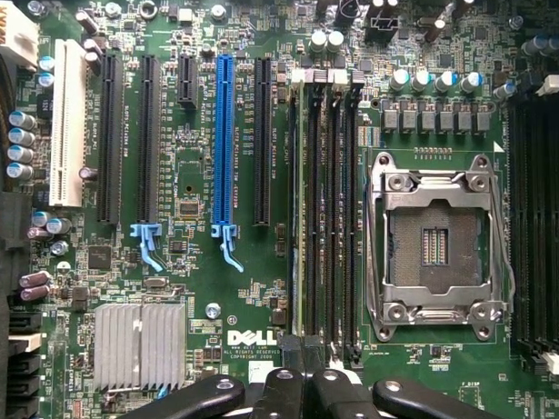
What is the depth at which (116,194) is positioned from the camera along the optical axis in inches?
7.63

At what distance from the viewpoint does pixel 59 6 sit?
20.1 cm

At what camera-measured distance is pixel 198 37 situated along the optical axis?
20.2 cm

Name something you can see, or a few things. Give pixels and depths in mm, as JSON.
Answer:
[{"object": "motherboard", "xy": [202, 289], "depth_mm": 196}, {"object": "CPU socket", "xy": [435, 252], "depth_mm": 197}]

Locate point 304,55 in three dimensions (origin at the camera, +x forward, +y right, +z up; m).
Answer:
(0.203, 0.014, 0.088)

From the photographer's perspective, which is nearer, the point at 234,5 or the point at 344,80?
the point at 344,80

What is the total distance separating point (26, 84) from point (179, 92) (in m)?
0.087

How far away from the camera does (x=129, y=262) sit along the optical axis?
0.641 feet

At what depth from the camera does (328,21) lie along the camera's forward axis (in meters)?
0.205

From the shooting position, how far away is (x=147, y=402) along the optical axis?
0.192 m

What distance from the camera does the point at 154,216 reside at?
193 mm

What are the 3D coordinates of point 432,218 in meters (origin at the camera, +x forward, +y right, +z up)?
(0.197, 0.085, -0.005)

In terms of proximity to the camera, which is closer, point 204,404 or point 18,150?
point 204,404

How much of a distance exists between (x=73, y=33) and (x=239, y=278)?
16.6 cm

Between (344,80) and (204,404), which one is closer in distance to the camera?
(204,404)

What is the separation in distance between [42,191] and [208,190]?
8.9 cm

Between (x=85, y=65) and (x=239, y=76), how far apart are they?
0.275ft

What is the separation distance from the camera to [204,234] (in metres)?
0.197
